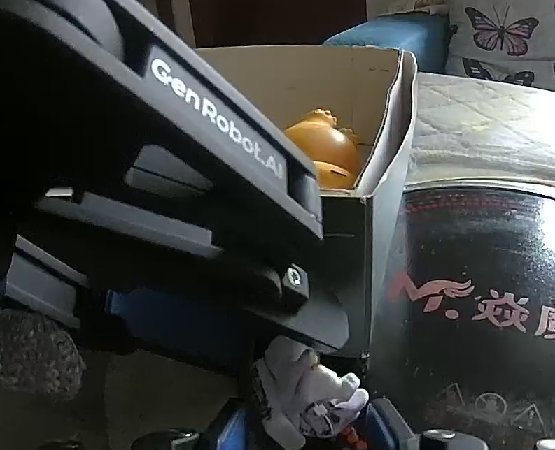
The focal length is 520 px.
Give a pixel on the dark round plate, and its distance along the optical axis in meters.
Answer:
(553,291), 0.213 meters

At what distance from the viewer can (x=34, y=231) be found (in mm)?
100

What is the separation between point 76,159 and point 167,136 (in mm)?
17

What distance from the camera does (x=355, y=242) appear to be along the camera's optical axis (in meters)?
0.159

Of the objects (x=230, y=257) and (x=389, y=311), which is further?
(x=389, y=311)

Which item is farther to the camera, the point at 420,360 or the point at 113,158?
the point at 420,360

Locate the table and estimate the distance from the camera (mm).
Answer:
[518,109], 408 mm

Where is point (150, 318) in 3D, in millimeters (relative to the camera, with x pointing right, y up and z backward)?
(-39, -28, -155)

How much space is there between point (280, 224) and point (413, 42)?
4.374ft

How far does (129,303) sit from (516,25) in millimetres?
1496

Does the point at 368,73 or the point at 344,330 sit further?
the point at 368,73

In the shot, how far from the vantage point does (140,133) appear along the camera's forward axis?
2.98 inches

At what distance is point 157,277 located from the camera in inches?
4.70

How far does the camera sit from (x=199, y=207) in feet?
0.315

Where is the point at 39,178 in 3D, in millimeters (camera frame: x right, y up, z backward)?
(-41, 9, -84)

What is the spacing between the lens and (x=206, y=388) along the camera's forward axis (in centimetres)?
18.6

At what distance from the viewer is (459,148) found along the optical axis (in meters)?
0.342

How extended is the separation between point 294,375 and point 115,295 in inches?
2.36

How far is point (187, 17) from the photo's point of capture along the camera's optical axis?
232.7cm
